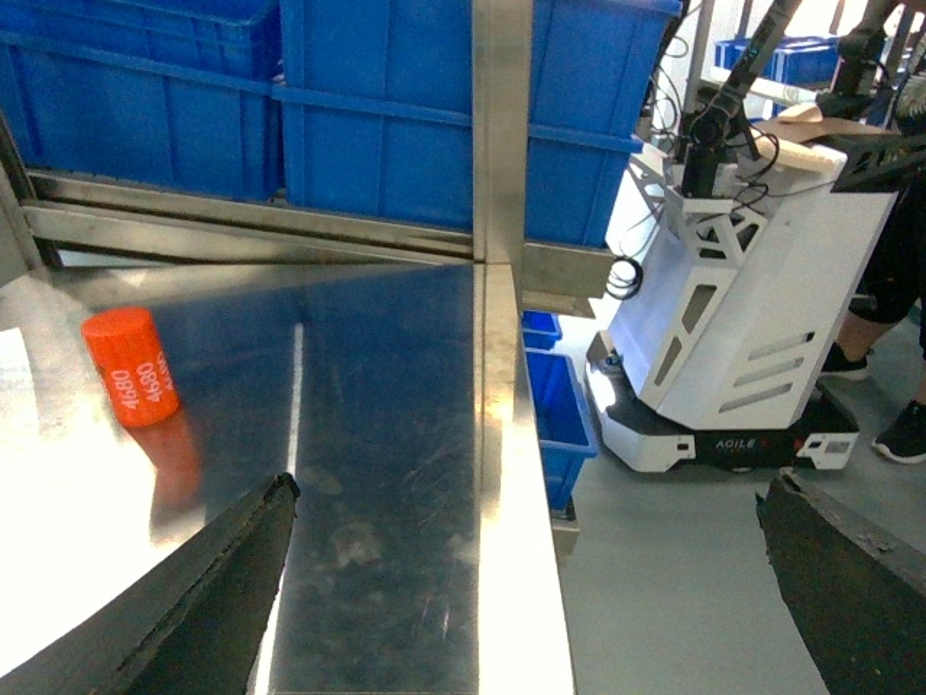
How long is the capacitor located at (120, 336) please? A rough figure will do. 9 cm
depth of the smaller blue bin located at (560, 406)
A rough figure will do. 129 cm
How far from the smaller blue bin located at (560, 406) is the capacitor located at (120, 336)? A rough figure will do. 99 cm
